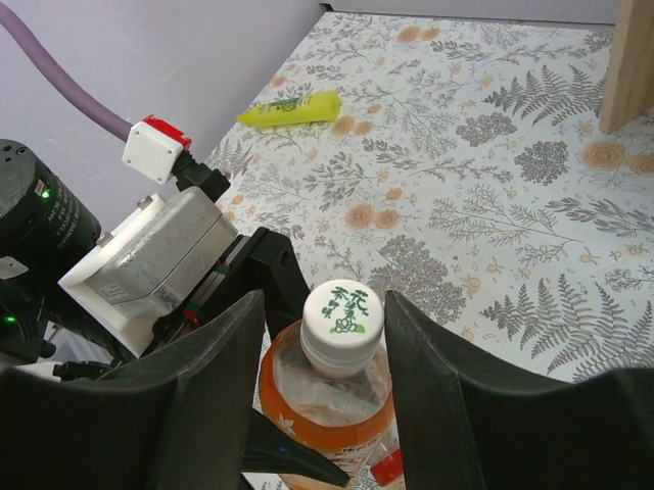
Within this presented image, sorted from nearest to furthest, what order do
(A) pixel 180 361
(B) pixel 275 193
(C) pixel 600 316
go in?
(A) pixel 180 361
(C) pixel 600 316
(B) pixel 275 193

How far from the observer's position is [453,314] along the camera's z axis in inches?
16.97

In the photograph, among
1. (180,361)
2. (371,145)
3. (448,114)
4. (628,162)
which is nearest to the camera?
(180,361)

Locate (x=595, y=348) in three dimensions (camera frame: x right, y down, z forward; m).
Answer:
(0.244, 0.090, 0.361)

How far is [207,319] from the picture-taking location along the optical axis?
0.181 meters

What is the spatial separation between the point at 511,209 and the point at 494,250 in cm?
5.4

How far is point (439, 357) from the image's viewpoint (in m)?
0.084

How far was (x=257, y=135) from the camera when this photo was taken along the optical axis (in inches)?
28.71

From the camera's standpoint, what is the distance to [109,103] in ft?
2.120

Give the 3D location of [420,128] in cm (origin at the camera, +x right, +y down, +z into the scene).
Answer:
(13.2, -17.2, 56.9)

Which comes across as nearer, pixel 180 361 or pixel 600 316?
pixel 180 361

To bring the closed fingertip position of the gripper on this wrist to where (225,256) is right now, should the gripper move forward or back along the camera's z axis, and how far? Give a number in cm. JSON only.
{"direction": "forward", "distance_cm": 5.3}

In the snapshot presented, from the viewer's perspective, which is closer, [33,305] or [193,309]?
[193,309]

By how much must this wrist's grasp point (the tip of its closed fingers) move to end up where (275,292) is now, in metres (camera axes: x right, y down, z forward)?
(-0.025, 0.003, 0.058)

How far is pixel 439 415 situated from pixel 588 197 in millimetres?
442

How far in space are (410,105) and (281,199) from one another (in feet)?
0.788

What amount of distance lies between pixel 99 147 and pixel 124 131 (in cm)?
60.5

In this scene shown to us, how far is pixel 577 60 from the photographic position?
0.505 meters

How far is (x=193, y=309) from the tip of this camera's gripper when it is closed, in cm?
6.3

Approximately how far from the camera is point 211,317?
0.183 meters

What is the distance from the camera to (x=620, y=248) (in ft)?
1.273

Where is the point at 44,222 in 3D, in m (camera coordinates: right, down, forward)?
(-0.122, -0.012, 0.172)

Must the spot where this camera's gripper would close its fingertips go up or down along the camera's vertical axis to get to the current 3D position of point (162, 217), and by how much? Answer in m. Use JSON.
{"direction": "up", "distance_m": 0.029}

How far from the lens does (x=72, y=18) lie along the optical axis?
1.871ft

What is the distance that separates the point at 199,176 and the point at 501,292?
0.361m

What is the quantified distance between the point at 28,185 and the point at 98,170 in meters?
0.583

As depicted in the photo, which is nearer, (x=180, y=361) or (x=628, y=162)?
(x=180, y=361)
